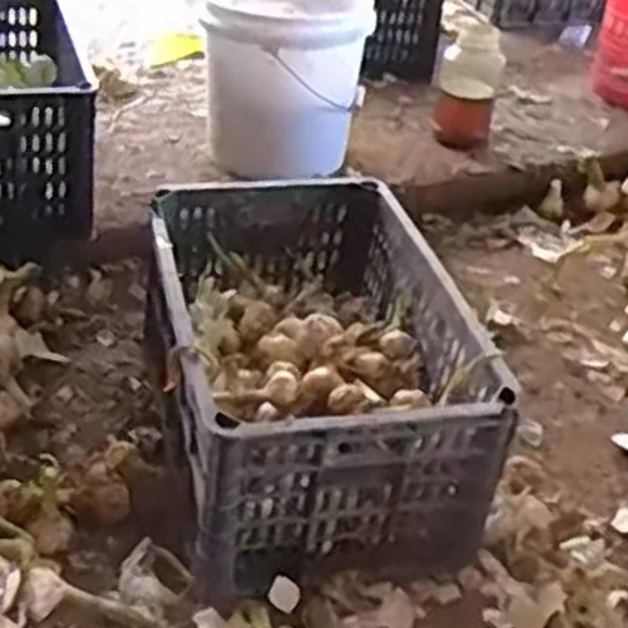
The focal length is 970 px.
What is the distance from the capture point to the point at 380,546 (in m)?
0.958

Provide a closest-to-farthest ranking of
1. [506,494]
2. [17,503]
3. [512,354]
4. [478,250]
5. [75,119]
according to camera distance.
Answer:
[17,503] → [506,494] → [75,119] → [512,354] → [478,250]

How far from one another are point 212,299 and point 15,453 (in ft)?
0.992

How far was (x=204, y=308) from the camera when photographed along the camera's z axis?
1159 millimetres

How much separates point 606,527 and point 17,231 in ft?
2.532

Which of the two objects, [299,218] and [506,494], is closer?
[506,494]

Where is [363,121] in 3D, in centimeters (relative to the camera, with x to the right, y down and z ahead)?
(8.2, -32.6, 166.2)

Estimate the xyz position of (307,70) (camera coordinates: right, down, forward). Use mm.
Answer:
(-10, -341, 1367)

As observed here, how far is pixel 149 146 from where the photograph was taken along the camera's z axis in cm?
151.3

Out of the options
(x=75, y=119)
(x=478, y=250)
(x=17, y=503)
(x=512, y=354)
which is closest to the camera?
(x=17, y=503)

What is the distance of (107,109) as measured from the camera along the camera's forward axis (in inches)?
62.52

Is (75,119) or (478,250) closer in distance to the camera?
(75,119)

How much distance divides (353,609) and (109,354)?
444 millimetres

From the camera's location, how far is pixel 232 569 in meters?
0.916

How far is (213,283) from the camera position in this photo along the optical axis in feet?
3.884

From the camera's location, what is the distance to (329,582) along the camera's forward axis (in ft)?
3.161

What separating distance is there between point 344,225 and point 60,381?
0.395m

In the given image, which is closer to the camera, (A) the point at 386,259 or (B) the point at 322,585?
(B) the point at 322,585

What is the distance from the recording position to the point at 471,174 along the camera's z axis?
153.6 cm

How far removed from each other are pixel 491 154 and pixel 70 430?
2.873 feet

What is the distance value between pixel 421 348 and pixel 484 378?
0.472 feet

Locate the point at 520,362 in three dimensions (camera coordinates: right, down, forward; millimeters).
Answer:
(263, 62, 1294)

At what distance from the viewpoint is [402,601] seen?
956 mm
